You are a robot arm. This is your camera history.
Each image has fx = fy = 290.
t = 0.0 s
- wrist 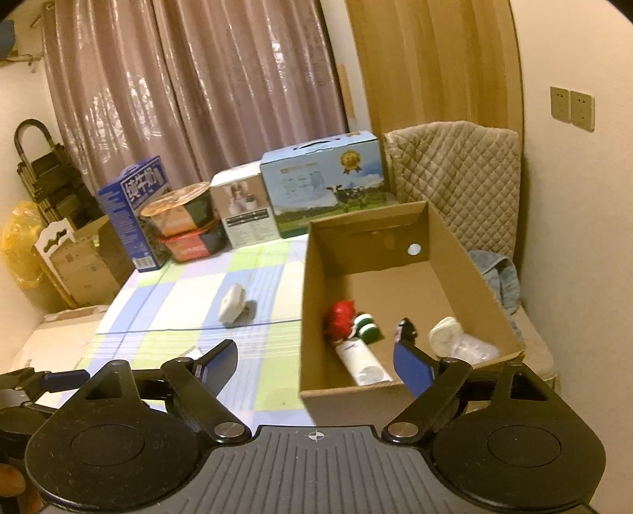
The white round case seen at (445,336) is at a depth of three hundred sixty-one millimetres.
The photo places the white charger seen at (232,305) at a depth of five hundred millimetres.
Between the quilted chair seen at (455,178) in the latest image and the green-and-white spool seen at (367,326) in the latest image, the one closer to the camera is the green-and-white spool.
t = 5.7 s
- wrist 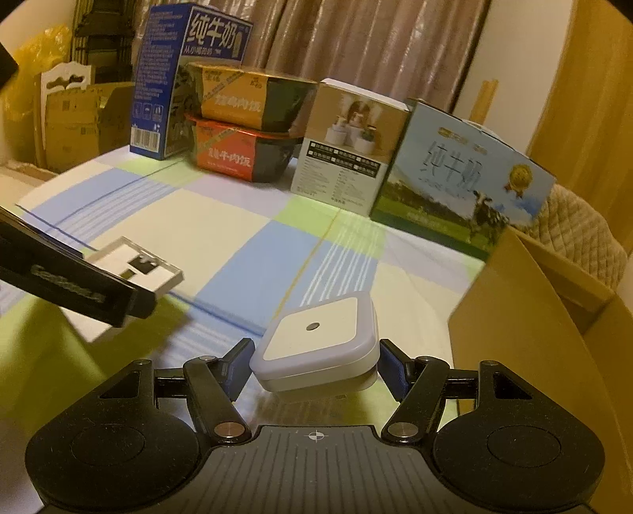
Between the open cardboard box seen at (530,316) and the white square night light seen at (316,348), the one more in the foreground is the white square night light.
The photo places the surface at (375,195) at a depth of four hundred thirty-four millimetres.
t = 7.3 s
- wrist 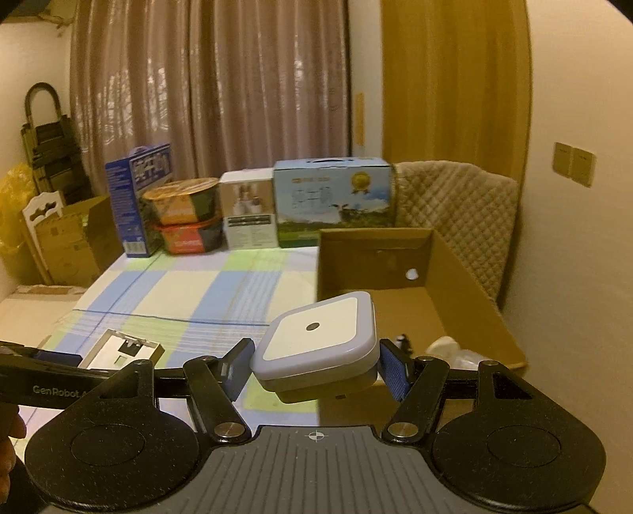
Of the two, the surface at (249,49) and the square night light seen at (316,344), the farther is the surface at (249,49).
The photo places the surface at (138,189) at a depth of six hundred thirty-eight millimetres.
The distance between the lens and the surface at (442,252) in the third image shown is four hundred sixty-eight millimetres.
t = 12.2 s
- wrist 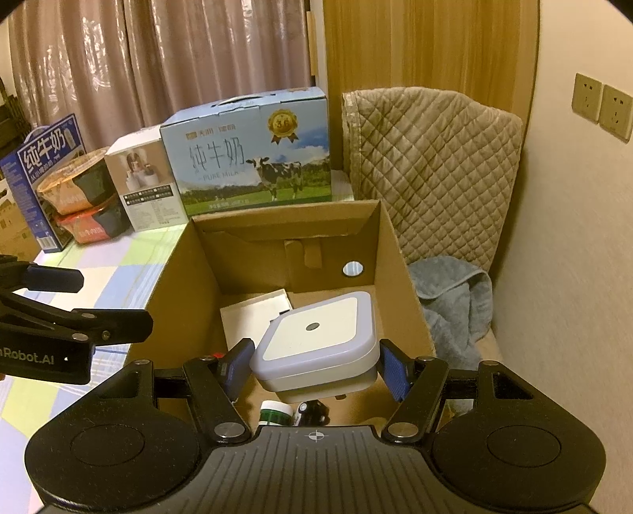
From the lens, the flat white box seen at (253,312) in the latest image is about three hundred sixty-five millimetres away.
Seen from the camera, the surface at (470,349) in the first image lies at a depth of two hundred seventy-nine millimetres.
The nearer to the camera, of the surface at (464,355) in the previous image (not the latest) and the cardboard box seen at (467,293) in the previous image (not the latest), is the surface at (464,355) in the previous image (not the latest).
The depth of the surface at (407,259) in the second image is three hundred eighty-six millimetres.
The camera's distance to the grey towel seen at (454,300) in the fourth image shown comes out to six hundred twenty-seven millimetres.
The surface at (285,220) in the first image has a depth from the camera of seven hundred six millimetres.
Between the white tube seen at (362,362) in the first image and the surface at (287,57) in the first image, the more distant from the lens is the surface at (287,57) in the first image.
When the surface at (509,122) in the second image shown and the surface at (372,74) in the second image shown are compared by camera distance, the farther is the surface at (372,74) in the second image shown.
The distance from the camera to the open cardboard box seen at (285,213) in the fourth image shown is three hundred two millimetres.
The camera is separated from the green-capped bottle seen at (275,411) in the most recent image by two hundred fifty-three millimetres.
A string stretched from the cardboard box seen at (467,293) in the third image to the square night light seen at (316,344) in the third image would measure three hundred thirty-four millimetres.
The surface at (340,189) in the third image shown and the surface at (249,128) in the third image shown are one thousand one hundred twenty-eight millimetres apart.
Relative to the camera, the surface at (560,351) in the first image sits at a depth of six hundred sixty-seven millimetres.
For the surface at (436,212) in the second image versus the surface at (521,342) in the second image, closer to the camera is the surface at (521,342) in the second image.
